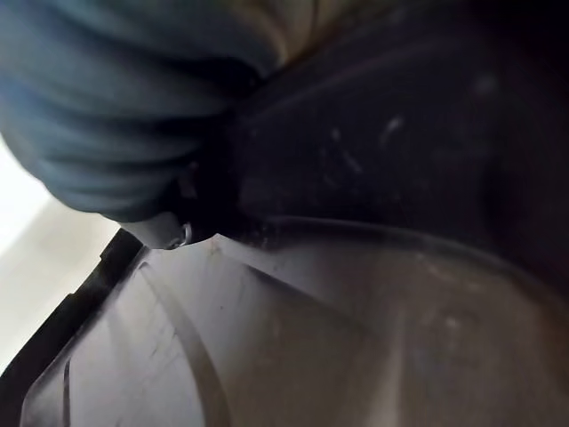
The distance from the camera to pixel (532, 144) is 5.3 cm.
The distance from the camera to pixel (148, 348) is 14.0 cm.
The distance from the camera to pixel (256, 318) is 10.1 cm.
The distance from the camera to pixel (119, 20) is 4.7 cm.
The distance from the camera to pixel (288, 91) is 6.7 cm.
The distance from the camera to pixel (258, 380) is 9.2 cm.
